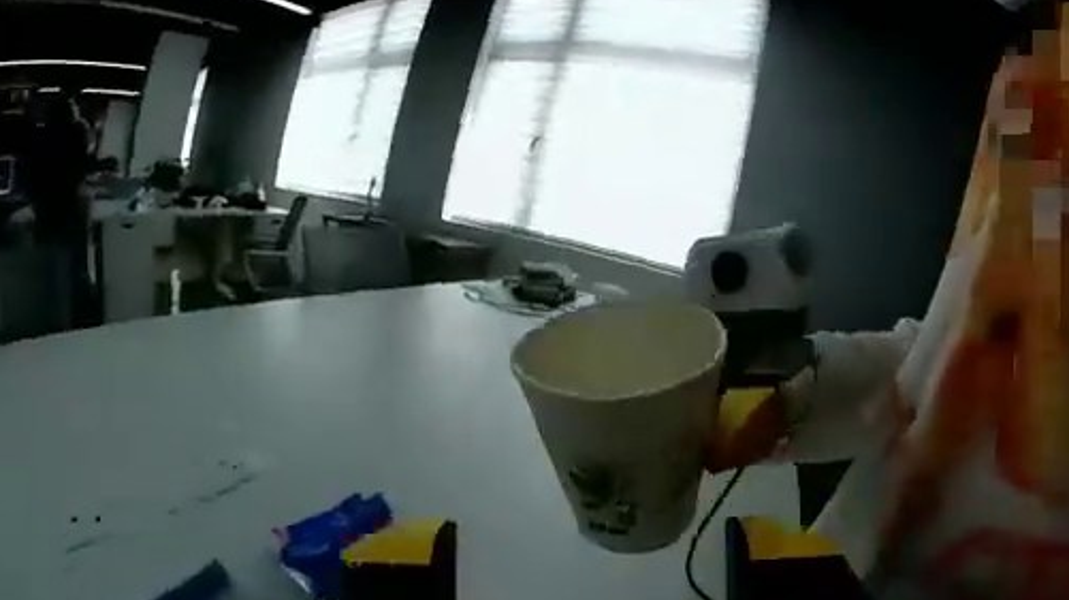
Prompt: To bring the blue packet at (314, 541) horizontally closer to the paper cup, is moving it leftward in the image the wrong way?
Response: yes

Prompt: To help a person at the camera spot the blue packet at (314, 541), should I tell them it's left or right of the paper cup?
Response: left

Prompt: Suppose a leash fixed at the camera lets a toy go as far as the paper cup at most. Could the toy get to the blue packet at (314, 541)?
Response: no

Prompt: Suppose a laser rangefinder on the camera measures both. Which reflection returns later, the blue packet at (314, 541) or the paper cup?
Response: the blue packet

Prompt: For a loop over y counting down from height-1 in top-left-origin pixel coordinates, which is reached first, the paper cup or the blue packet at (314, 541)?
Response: the blue packet

